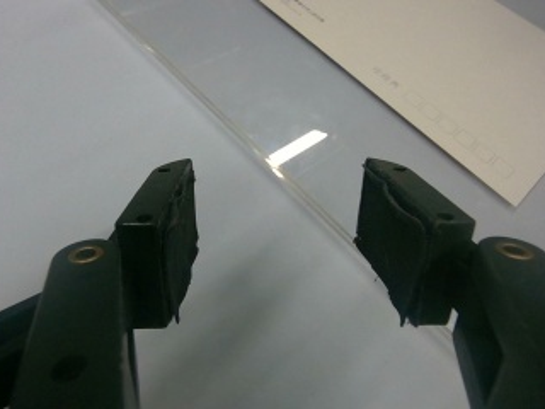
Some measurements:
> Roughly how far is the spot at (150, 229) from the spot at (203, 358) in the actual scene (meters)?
0.081
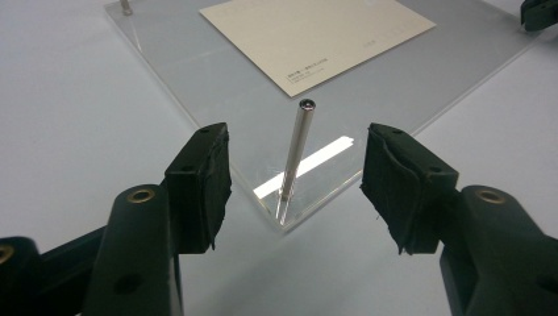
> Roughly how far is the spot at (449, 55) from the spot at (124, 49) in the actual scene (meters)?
0.274
